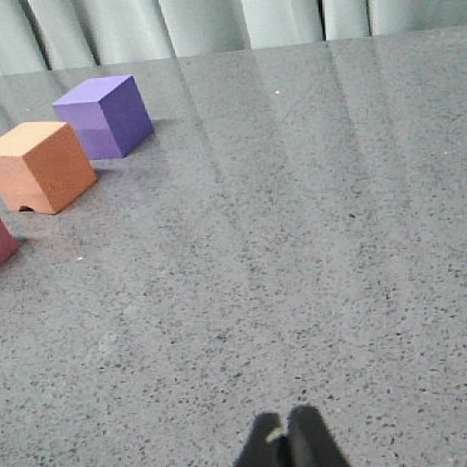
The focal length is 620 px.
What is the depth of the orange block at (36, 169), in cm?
54.0
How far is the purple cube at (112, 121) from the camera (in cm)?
58.2
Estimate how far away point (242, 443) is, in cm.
30.0
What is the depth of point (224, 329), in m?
0.369
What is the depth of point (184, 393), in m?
0.336
